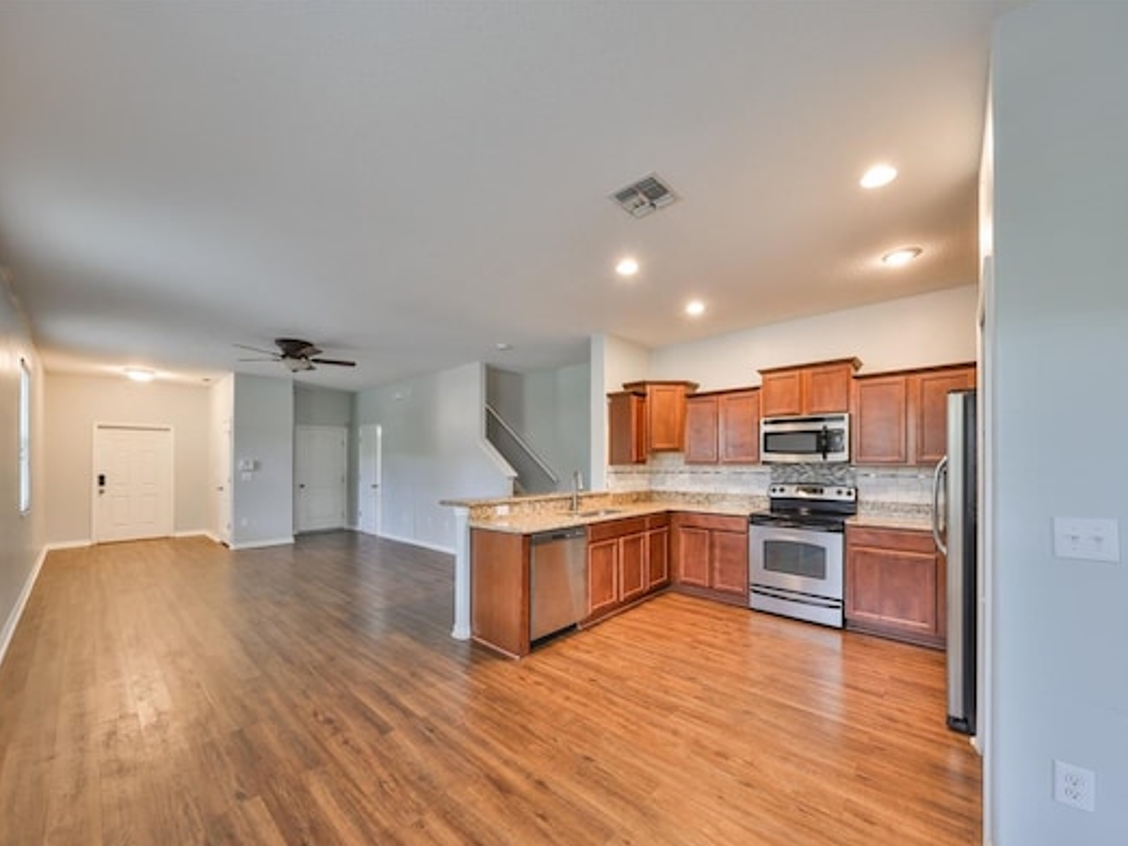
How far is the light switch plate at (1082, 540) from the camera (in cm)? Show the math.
Edges: (1053, 538), (1119, 541)
True size ~ 19.7 cm
Apparent size = sqrt((1119 - 1053)**2 + (541 - 538)**2) = 66 px
Focal length ~ 480 px
Distance from the camera = focal length * true size / apparent size = 480 * 19.7 / 66 = 143.3 cm
